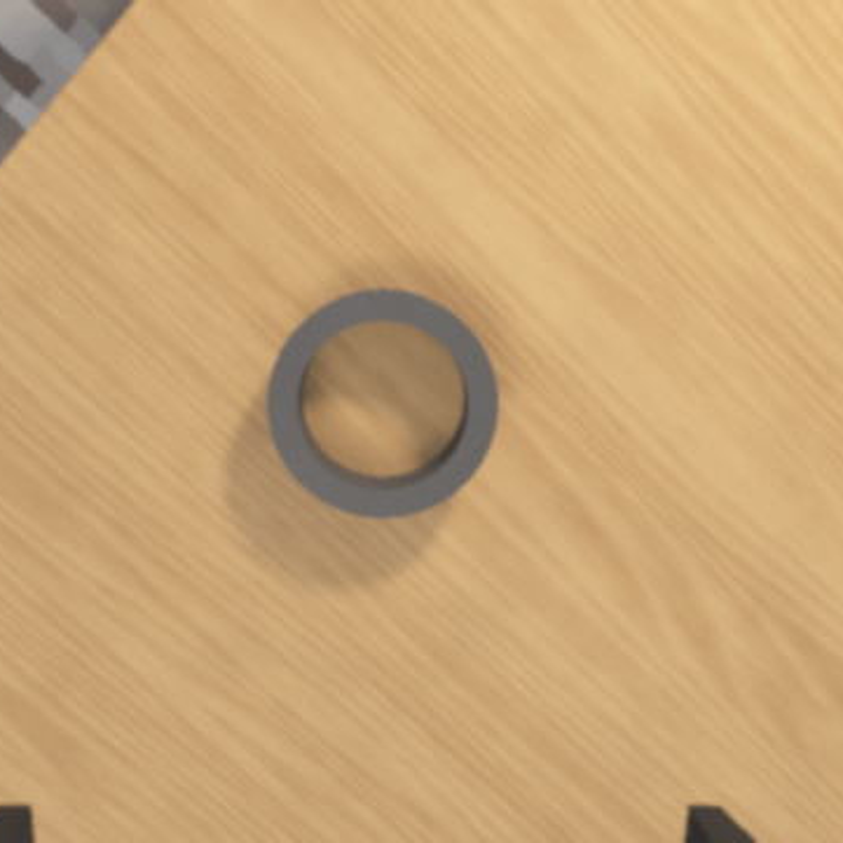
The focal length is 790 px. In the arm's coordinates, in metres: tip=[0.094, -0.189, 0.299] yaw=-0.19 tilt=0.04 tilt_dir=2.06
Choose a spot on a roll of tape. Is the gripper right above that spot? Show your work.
Roll of tape: at (382, 488)
Where the gripper would land: (379, 439)
Gap right in the image ≈ 0.002 m
Gap up in the image ≈ -0.018 m
Image right, in the arm's axes = (cos(yaw), sin(yaw)) = (cos(-0.19), sin(-0.19)) = (0.982, -0.189)
Image up, in the arm's axes = (-sin(yaw), cos(yaw)) = (0.189, 0.982)
Move = gap right * image right + gap up * image up = 0.002 * (0.982, -0.189) + (-0.018) * (0.189, 0.982) = (-0.001, -0.018) m
New position = tip + move = (0.094, -0.189) + (-0.001, -0.018) = (0.093, -0.207) m
Distance to move = sqrt((-0.001)^2 + (-0.018)^2) = 0.018 m
Lined up (within 0.02 m)? 0.018 < 0.02, so yes
